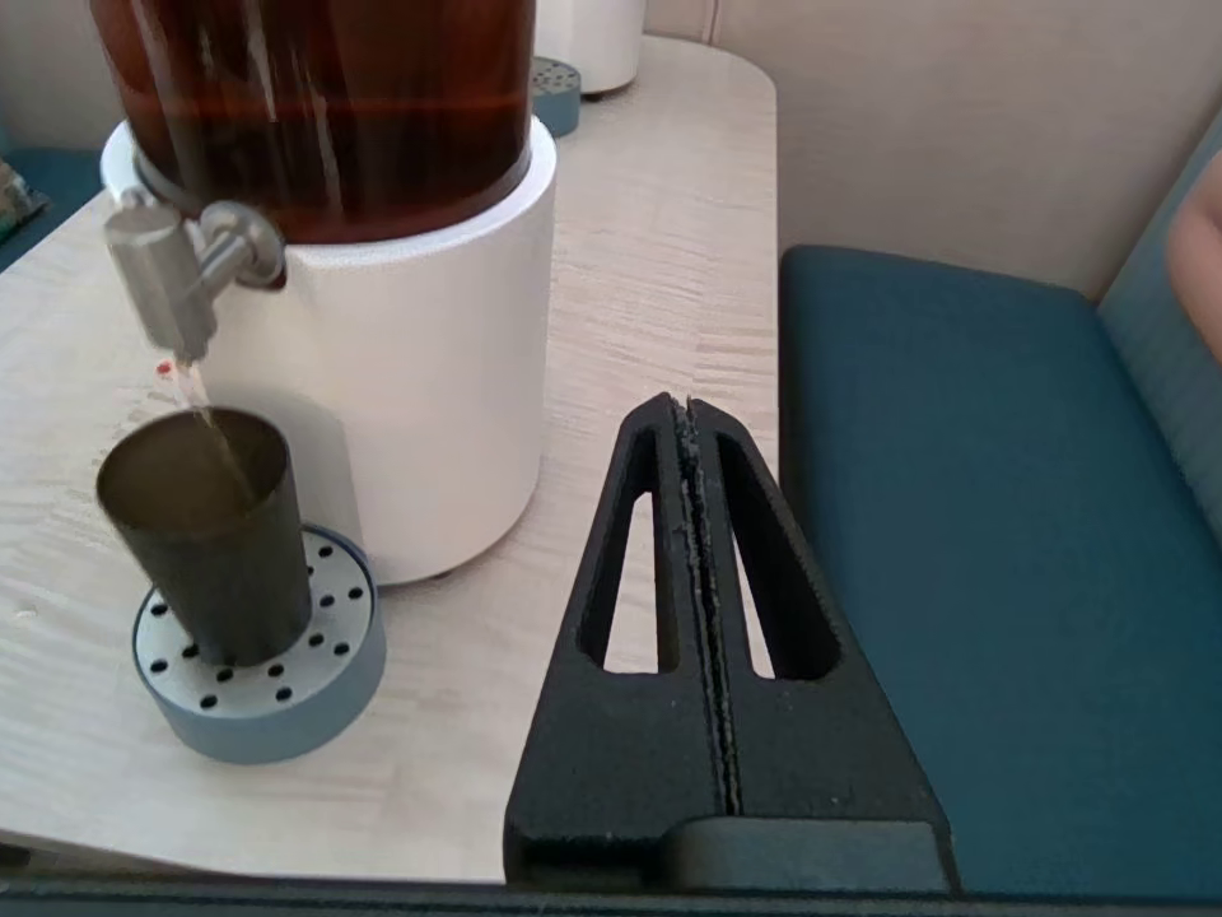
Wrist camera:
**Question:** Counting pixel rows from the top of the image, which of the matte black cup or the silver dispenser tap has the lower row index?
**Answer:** the silver dispenser tap

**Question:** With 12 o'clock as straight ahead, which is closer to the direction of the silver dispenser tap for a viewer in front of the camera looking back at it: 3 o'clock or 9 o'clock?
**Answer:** 3 o'clock

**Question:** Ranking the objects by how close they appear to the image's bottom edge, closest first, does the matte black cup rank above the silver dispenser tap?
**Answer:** yes

